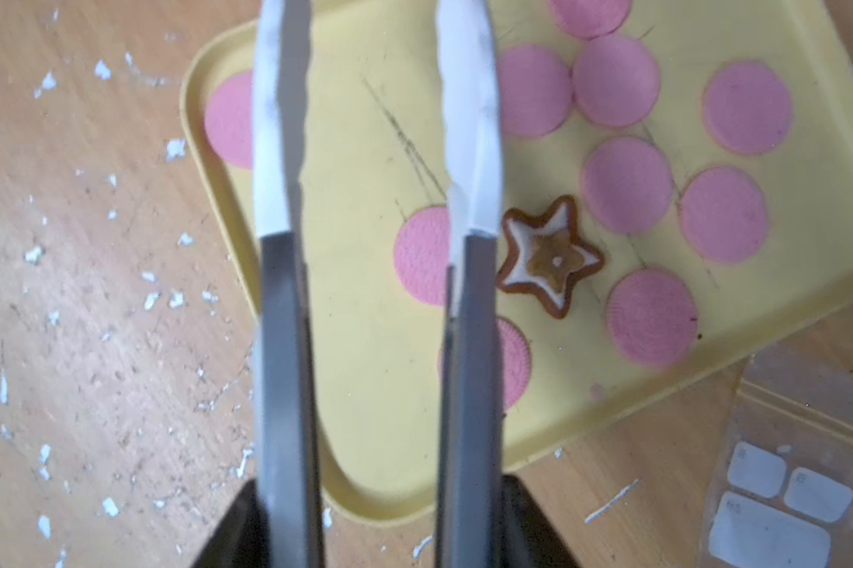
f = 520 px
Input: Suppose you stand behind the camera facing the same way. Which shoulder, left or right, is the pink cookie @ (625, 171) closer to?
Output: right
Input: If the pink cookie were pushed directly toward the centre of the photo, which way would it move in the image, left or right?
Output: left
